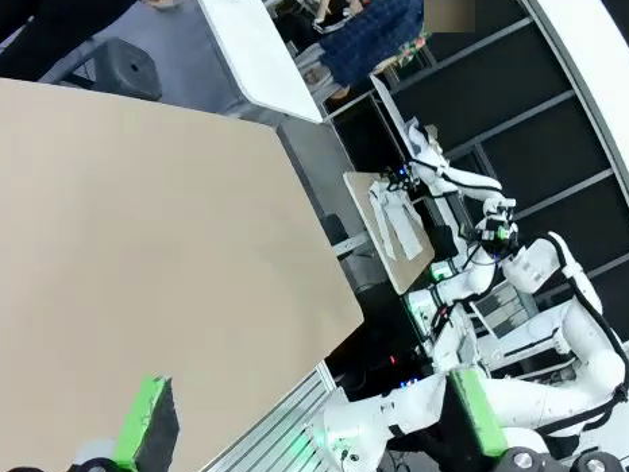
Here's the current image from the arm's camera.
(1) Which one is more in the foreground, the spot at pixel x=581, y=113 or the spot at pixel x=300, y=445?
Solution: The spot at pixel x=300, y=445
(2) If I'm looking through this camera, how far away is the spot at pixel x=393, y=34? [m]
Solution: 2.68 m
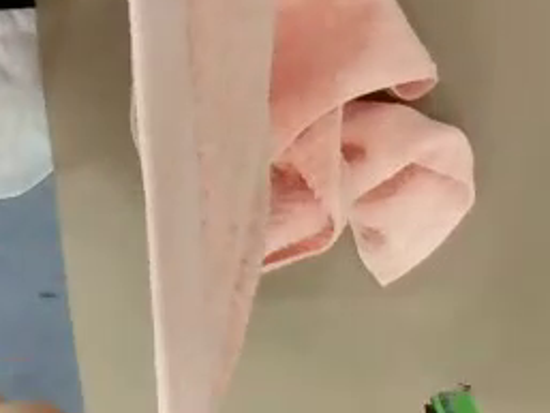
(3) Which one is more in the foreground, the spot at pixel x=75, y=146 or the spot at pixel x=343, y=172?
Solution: The spot at pixel x=343, y=172
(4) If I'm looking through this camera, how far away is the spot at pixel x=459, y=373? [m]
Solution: 0.65 m
